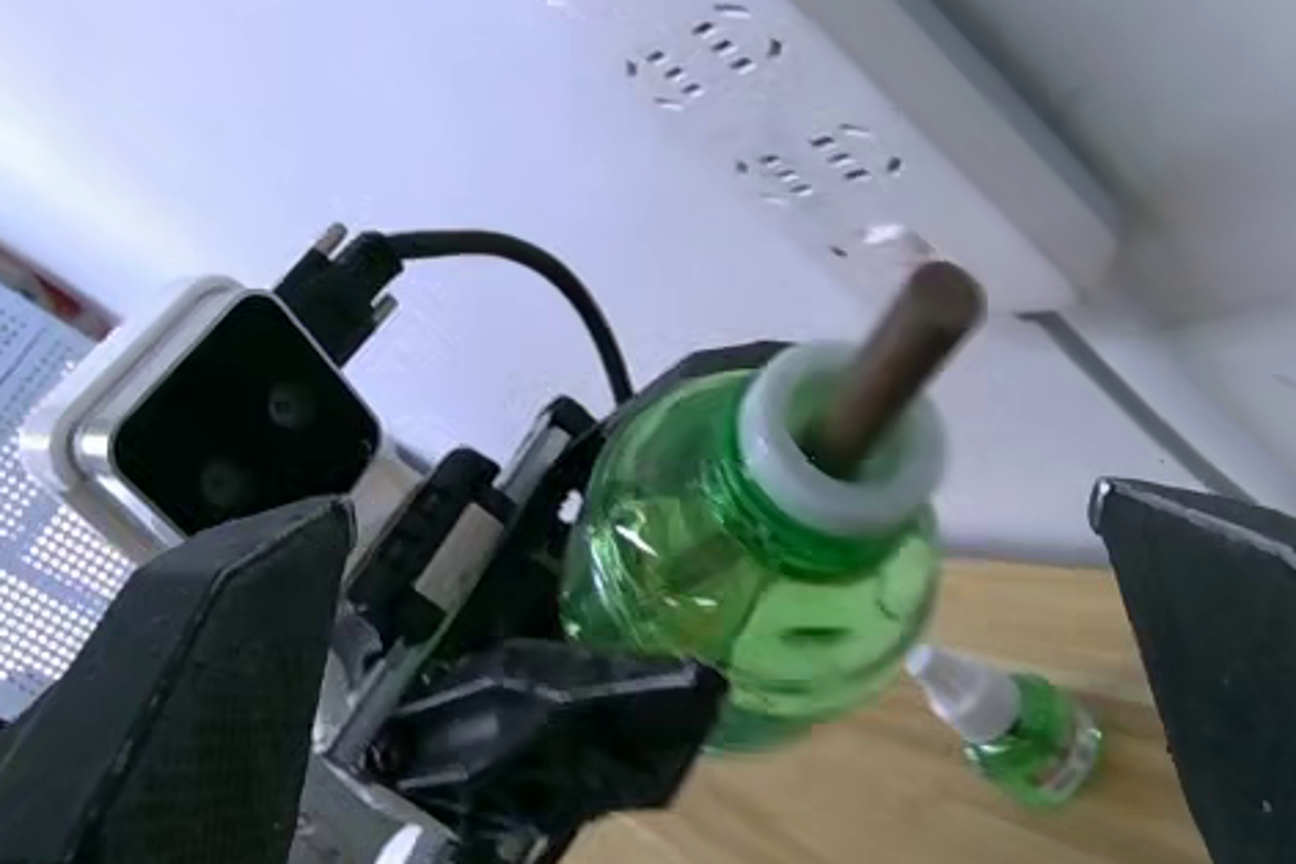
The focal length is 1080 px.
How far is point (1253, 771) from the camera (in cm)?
7.8
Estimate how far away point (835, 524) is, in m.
0.12
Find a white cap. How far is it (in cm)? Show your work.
Position in the image: (975, 697)
Opposite edges: (944, 722), (975, 661)
Size in the image = √((975 - 944)² + (722 - 661)²) = 68 px
Real size ≈ 2.5 cm
Depth = focal length · real size / size in the image = 1080 · 2.5 / 68 = 39.7 cm
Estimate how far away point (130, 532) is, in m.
0.18
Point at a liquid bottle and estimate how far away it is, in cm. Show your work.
Position in the image: (1030, 738)
Opposite edges: (970, 757), (1029, 674)
Size in the image = √((1029 - 970)² + (757 - 674)²) = 102 px
Real size ≈ 3.8 cm
Depth = focal length · real size / size in the image = 1080 · 3.8 / 102 = 40.2 cm
